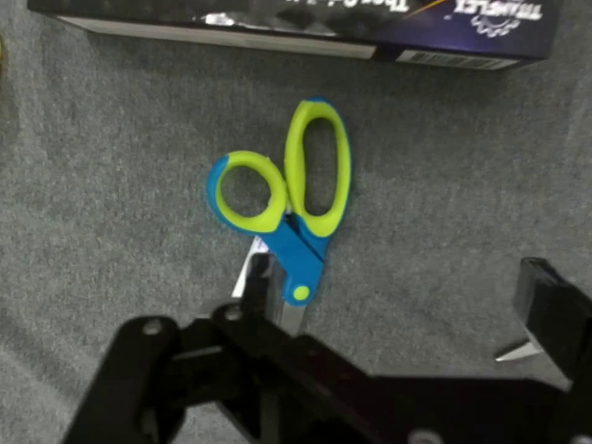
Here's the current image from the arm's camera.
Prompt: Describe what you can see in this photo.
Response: A pair of scissors lies on a grey, fabric-like surface, with part of a dark printed box along the top edge. Black gripper parts reach in from the bottom and right, covering some of the scissors' blades.

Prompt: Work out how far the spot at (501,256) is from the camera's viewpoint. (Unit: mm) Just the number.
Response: 273

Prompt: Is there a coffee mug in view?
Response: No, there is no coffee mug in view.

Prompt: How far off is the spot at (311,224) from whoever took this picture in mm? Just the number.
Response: 273

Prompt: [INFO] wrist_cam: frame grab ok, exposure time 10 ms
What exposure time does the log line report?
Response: 10 ms

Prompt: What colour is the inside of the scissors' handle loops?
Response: The inside of the handle loops is lime green.

